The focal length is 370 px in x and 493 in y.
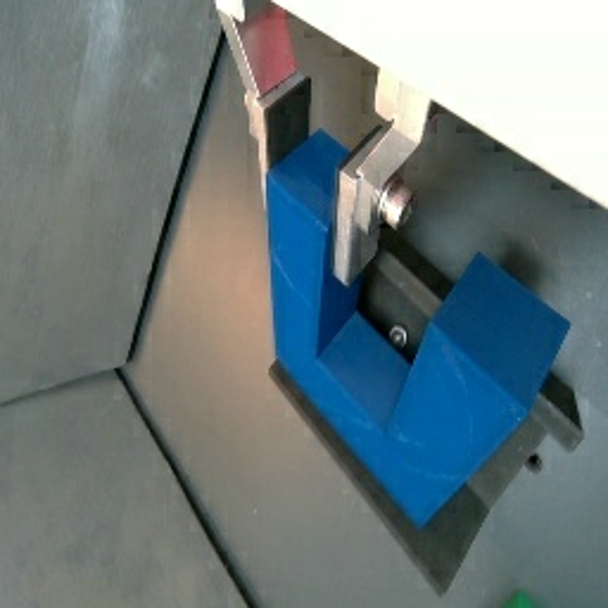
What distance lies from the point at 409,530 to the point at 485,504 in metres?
0.04

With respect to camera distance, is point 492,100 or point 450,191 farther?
point 450,191

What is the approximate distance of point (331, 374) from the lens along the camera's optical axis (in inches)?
6.63

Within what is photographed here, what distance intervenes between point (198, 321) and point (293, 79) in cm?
20.0

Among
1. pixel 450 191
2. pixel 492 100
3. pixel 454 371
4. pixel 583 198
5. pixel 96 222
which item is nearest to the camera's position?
pixel 492 100

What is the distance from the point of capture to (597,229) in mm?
157

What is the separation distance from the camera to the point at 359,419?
0.17 meters

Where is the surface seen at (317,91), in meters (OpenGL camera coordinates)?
(0.012, 0.098, -0.228)

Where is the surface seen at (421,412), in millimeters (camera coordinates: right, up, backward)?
(43, -28, -127)

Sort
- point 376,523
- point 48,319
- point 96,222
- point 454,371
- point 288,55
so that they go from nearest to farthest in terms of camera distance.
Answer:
point 454,371 → point 288,55 → point 376,523 → point 96,222 → point 48,319

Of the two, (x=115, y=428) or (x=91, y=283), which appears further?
(x=115, y=428)

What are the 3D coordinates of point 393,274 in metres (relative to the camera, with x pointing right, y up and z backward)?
(0.041, 0.009, -0.159)

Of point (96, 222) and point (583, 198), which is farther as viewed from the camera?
point (96, 222)

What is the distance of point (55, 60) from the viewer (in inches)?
10.11

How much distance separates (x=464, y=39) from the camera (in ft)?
0.22

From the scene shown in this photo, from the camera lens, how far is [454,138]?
0.612 feet

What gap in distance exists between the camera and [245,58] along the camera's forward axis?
11.9 centimetres

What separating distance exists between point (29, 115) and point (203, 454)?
9.18 inches

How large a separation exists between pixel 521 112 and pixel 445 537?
15.9 centimetres

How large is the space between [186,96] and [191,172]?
4.3 centimetres

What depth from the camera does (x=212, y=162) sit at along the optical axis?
0.28 m

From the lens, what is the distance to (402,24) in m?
0.07

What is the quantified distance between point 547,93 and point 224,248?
0.24 m
